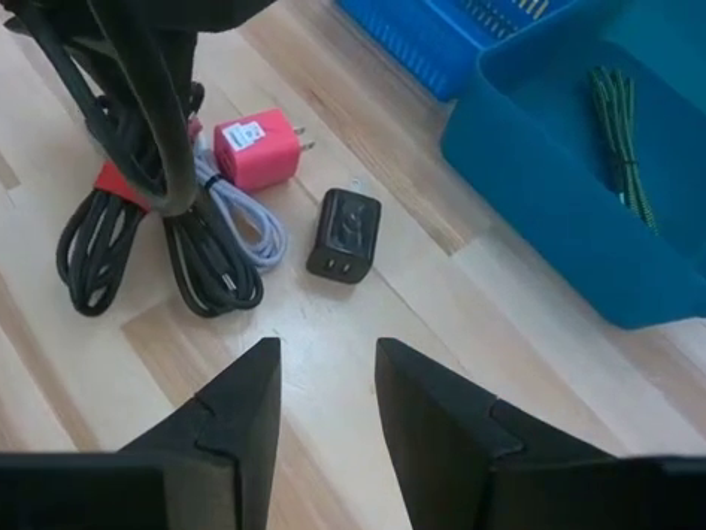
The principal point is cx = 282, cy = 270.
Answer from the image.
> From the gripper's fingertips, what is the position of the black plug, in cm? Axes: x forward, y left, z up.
(13.7, -2.0, 3.8)
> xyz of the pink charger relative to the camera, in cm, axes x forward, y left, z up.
(25.9, 1.4, 6.6)
